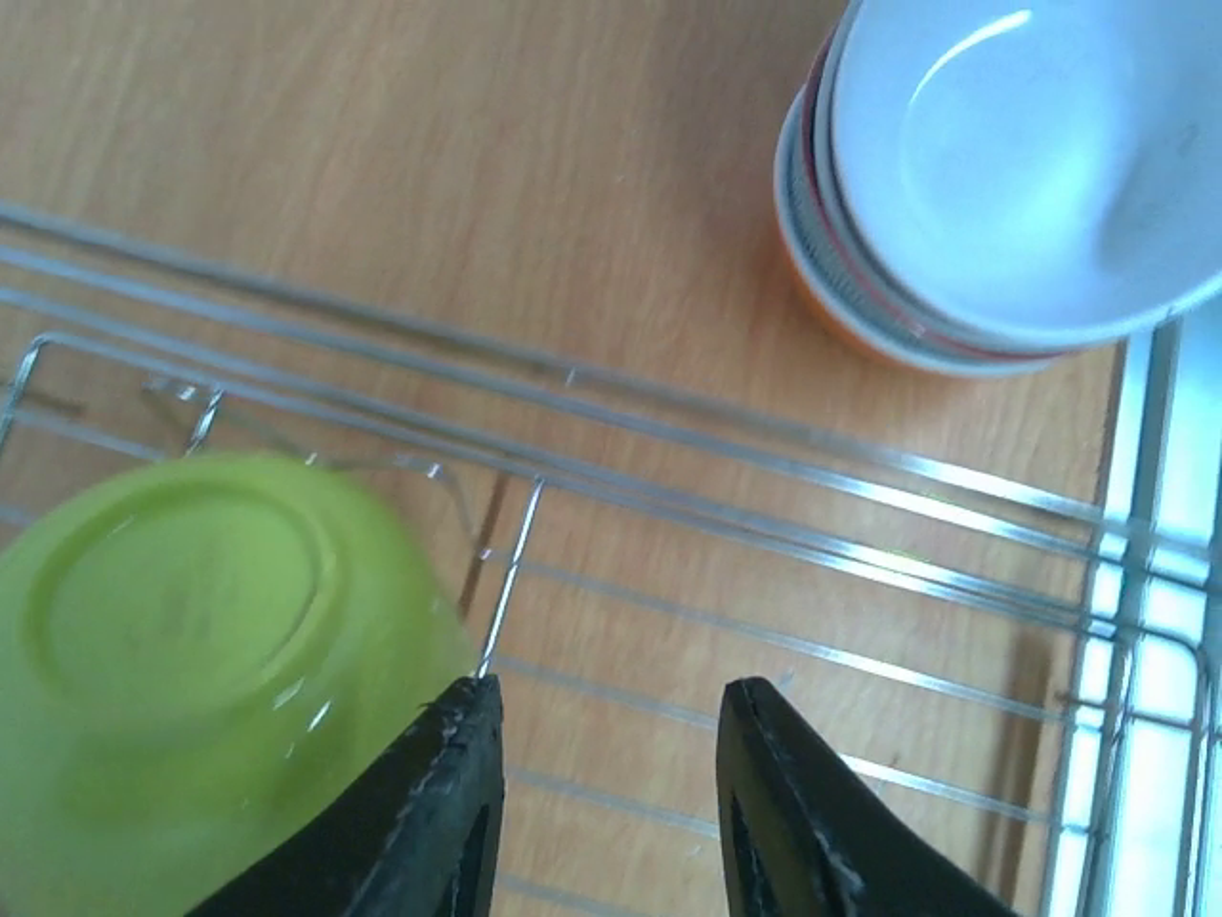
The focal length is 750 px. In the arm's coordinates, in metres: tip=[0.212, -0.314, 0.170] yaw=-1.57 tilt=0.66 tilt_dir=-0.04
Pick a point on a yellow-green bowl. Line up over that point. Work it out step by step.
Yellow-green bowl: at (226, 625)
Where the gripper would land: (596, 648)
Error right in the picture ≈ -0.073 m
Error up in the picture ≈ 0.009 m
Picture right, in the arm's axes = (cos(yaw), sin(yaw)) = (cos(-1.57), sin(-1.57)) = (0.001, -1.000)
Picture up, in the arm's axes = (-sin(yaw), cos(yaw)) = (1.000, 0.001)
Move = error right × picture right + error up × picture up = -0.073 × (0.001, -1.000) + 0.009 × (1.000, 0.001) = (0.009, 0.073) m
Goal = tip + move = (0.212, -0.314) + (0.009, 0.073) = (0.221, -0.241) m
Length of the move = √(0.009² + 0.073²) = 0.074 m
Lined up before moving (within 0.02 m)? 0.074 ≥ 0.02, so no
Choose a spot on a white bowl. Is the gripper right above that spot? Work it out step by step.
White bowl: at (1028, 148)
Where the gripper would land: (596, 648)
Error right in the picture ≈ 0.121 m
Error up in the picture ≈ 0.143 m
Picture right, in the arm's axes = (cos(yaw), sin(yaw)) = (cos(-1.57), sin(-1.57)) = (0.001, -1.000)
Picture up, in the arm's axes = (-sin(yaw), cos(yaw)) = (1.000, 0.001)
Move = error right × picture right + error up × picture up = 0.121 × (0.001, -1.000) + 0.143 × (1.000, 0.001) = (0.143, -0.121) m
Goal = tip + move = (0.212, -0.314) + (0.143, -0.121) = (0.355, -0.435) m
Length of the move = √(0.143² + (-0.121)²) = 0.187 m
Lined up (within 0.02 m)? 0.187 ≥ 0.02, so no
